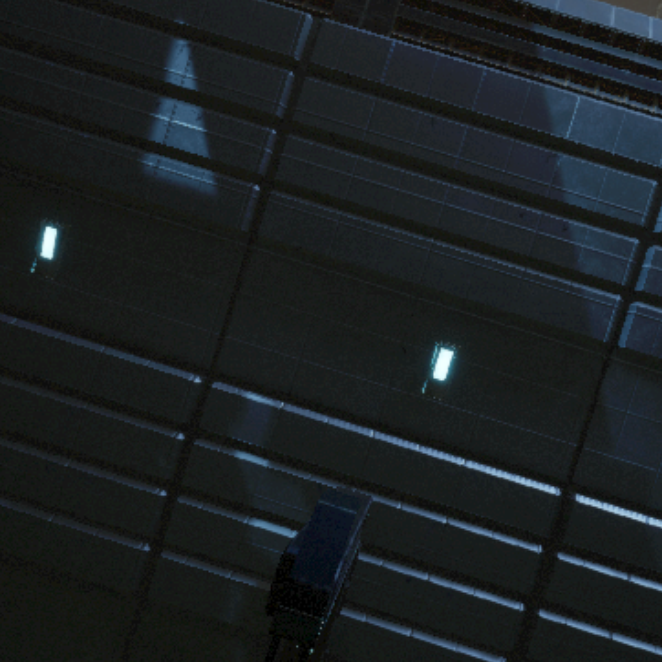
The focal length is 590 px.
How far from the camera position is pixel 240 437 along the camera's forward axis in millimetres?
9408

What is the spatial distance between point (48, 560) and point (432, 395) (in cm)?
667

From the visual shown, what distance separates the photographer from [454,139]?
30.6ft

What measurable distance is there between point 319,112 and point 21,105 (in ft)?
15.7

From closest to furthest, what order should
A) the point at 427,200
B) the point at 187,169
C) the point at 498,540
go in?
the point at 498,540, the point at 427,200, the point at 187,169

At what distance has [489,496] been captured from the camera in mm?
8680

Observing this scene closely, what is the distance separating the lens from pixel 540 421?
887 centimetres

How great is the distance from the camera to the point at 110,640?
966 centimetres

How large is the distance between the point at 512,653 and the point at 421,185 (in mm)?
7691

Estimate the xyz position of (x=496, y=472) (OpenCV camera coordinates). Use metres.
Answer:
(2.62, 2.24, 8.74)

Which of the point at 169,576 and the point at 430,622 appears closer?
the point at 430,622

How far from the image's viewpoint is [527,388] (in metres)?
8.95

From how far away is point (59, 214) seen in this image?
10463 mm

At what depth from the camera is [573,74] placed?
32.3ft

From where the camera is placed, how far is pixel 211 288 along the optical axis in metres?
9.94

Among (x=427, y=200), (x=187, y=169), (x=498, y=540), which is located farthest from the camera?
(x=187, y=169)

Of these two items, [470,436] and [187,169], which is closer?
[470,436]

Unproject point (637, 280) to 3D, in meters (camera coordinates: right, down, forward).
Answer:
(4.83, -0.78, 8.73)

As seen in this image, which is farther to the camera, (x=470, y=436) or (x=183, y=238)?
(x=183, y=238)

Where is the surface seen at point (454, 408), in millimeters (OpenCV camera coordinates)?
(2008, 1268, 9108)

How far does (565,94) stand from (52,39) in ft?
26.7

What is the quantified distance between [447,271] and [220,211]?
12.1 ft

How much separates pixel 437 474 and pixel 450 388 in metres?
1.38
